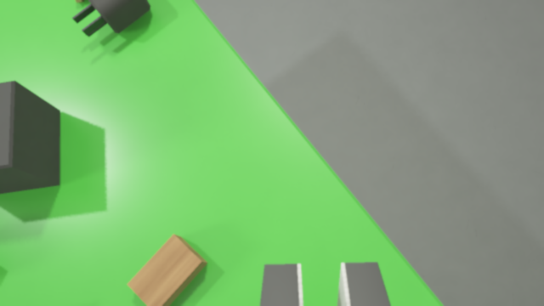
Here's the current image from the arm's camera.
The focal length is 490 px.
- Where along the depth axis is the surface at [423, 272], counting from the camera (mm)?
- About 1104 mm
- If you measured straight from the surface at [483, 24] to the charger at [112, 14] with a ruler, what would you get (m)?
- About 1.150 m
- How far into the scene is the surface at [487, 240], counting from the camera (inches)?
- About 43.6 in
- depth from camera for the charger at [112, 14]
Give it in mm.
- About 333 mm
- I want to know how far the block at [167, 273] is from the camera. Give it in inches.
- About 11.5 in
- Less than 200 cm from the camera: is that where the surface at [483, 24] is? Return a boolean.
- True
